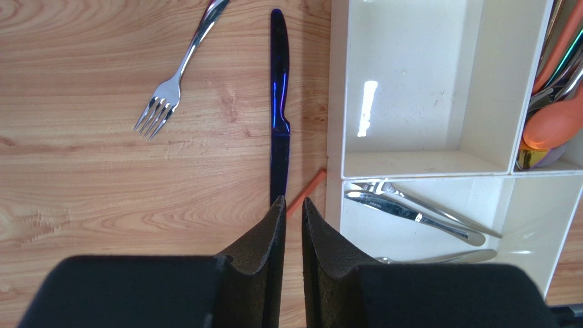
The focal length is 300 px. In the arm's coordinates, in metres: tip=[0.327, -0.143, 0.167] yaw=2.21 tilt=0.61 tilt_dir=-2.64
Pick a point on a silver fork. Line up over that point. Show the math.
Silver fork: pixel (165, 100)
Going straight down, the gripper lands at: (280, 143)
Offset right in the picture ≈ -0.108 m
Offset up in the picture ≈ 0.042 m
Picture right, in the arm's axes = (cos(yaw), sin(yaw)) = (cos(2.21), sin(2.21)) = (-0.597, 0.803)
Picture up, in the arm's axes = (-sin(yaw), cos(yaw)) = (-0.803, -0.597)
Move = offset right × picture right + offset up × picture up = -0.108 × (-0.597, 0.803) + 0.042 × (-0.803, -0.597) = (0.031, -0.112) m
Target = tip + move = (0.327, -0.143) + (0.031, -0.112) = (0.358, -0.255) m
Distance to move = √(0.031² + (-0.112)²) = 0.116 m
Already lined up (within 0.02 m)? 0.116 ≥ 0.02, so no
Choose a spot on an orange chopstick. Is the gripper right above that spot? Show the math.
Orange chopstick: pixel (308, 189)
Going straight down, the gripper lands at: (280, 143)
Offset right in the picture ≈ 0.030 m
Offset up in the picture ≈ -0.051 m
Picture right, in the arm's axes = (cos(yaw), sin(yaw)) = (cos(2.21), sin(2.21)) = (-0.597, 0.803)
Picture up, in the arm's axes = (-sin(yaw), cos(yaw)) = (-0.803, -0.597)
Move = offset right × picture right + offset up × picture up = 0.030 × (-0.597, 0.803) + (-0.051) × (-0.803, -0.597) = (0.023, 0.055) m
Target = tip + move = (0.327, -0.143) + (0.023, 0.055) = (0.350, -0.088) m
Distance to move = √(0.023² + 0.055²) = 0.060 m
Lined up (within 0.02 m)? 0.060 ≥ 0.02, so no
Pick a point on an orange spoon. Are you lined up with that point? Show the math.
Orange spoon: pixel (553, 125)
Going straight down, the gripper lands at: (280, 143)
Offset right in the picture ≈ 0.220 m
Offset up in the picture ≈ 0.028 m
Picture right, in the arm's axes = (cos(yaw), sin(yaw)) = (cos(2.21), sin(2.21)) = (-0.597, 0.803)
Picture up, in the arm's axes = (-sin(yaw), cos(yaw)) = (-0.803, -0.597)
Move = offset right × picture right + offset up × picture up = 0.220 × (-0.597, 0.803) + 0.028 × (-0.803, -0.597) = (-0.154, 0.160) m
Target = tip + move = (0.327, -0.143) + (-0.154, 0.160) = (0.173, 0.017) m
Distance to move = √((-0.154)² + 0.160²) = 0.222 m
Lined up (within 0.02 m)? 0.222 ≥ 0.02, so no
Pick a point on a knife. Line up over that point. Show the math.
Knife: pixel (280, 47)
Going straight down, the gripper lands at: (280, 143)
Offset right in the picture ≈ 0.000 m
Offset up in the picture ≈ 0.091 m
Picture right, in the arm's axes = (cos(yaw), sin(yaw)) = (cos(2.21), sin(2.21)) = (-0.597, 0.803)
Picture up, in the arm's axes = (-sin(yaw), cos(yaw)) = (-0.803, -0.597)
Move = offset right × picture right + offset up × picture up = 0.000 × (-0.597, 0.803) + 0.091 × (-0.803, -0.597) = (-0.073, -0.054) m
Target = tip + move = (0.327, -0.143) + (-0.073, -0.054) = (0.254, -0.197) m
Distance to move = √((-0.073)² + (-0.054)²) = 0.091 m
Already lined up (within 0.02 m)? 0.091 ≥ 0.02, so no
